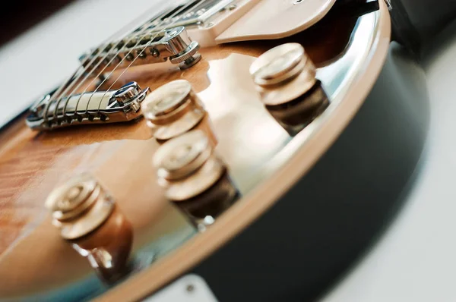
**Question:** What's the camera's distance to the shiny chrome hardware @ x=88, y=108?
**Answer:** ~0.492 m

